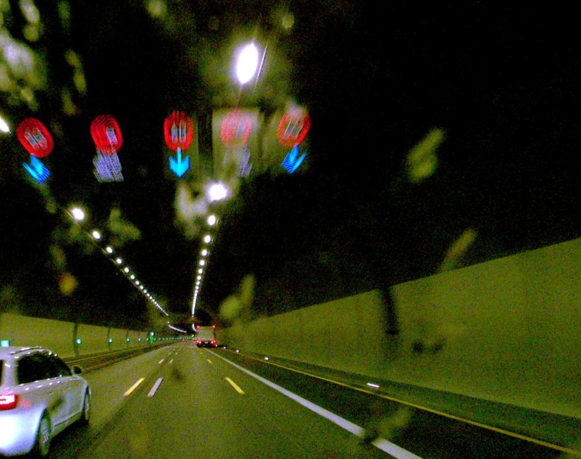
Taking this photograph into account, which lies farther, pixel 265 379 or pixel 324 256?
pixel 324 256

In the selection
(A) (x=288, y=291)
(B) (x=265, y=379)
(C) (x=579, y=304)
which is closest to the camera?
(C) (x=579, y=304)

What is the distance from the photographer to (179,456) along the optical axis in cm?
625

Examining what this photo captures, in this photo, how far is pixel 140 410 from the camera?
10039 millimetres

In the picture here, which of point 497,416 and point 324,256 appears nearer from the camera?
point 497,416

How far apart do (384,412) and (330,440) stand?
3302 mm

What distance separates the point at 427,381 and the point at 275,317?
24.0 metres

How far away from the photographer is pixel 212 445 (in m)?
6.89

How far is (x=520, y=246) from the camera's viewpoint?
11266 mm

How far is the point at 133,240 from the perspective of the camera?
3291 centimetres

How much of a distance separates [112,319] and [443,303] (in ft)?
176

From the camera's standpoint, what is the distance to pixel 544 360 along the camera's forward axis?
34.7ft

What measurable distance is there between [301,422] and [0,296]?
828 inches

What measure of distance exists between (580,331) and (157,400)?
341 inches

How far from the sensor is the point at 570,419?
9155mm

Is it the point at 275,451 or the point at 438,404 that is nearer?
the point at 275,451

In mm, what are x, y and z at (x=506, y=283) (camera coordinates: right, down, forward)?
(4341, 1208, 11922)

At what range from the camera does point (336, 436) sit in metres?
7.79

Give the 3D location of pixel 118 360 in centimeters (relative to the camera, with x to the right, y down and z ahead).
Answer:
(-1144, 836, 3194)

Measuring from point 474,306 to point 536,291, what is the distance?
83.8 inches

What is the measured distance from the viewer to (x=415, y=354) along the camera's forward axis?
51.5ft

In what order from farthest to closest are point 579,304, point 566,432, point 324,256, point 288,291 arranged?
1. point 288,291
2. point 324,256
3. point 579,304
4. point 566,432

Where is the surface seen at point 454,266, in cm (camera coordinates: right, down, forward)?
(379, 97, 1366)
